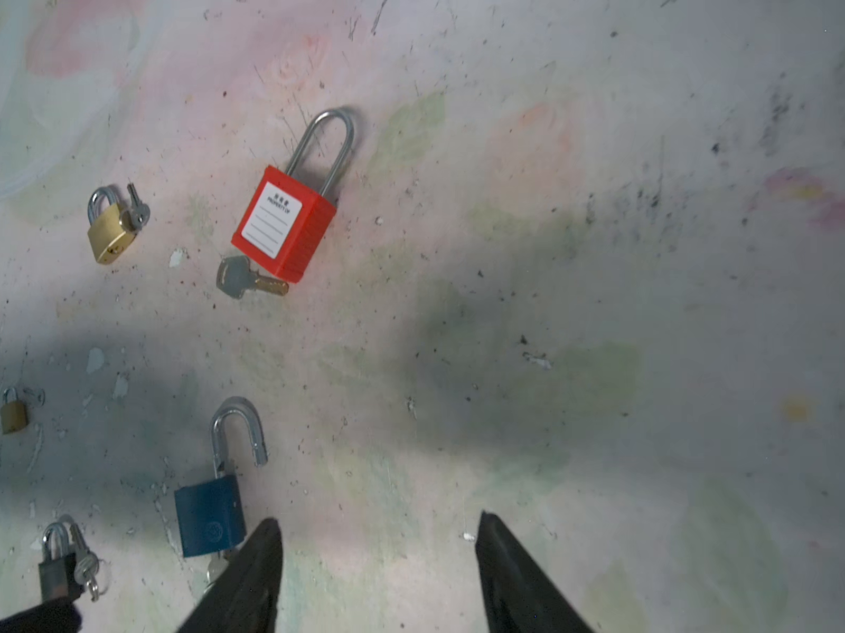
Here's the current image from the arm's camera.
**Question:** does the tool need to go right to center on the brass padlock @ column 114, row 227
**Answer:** No

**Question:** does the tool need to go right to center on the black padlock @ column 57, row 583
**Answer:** No

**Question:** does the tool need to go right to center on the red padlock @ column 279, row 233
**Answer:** No

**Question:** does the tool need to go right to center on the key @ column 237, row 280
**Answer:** No

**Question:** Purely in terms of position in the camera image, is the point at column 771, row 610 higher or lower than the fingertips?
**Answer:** Lower

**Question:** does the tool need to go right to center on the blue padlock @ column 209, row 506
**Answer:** No

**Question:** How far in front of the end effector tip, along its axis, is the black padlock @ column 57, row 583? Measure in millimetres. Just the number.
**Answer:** 85

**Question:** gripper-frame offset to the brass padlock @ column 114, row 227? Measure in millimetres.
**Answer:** 180 to the left, 36 up, 195 forward

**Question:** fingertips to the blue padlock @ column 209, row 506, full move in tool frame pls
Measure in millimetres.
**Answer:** 89 to the left, 81 down, 74 forward

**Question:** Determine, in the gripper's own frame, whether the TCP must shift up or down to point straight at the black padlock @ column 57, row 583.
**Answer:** down

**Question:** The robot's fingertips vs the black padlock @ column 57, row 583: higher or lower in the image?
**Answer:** Higher

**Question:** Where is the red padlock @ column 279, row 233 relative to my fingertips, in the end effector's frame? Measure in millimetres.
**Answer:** 47 to the left, 47 up, 124 forward

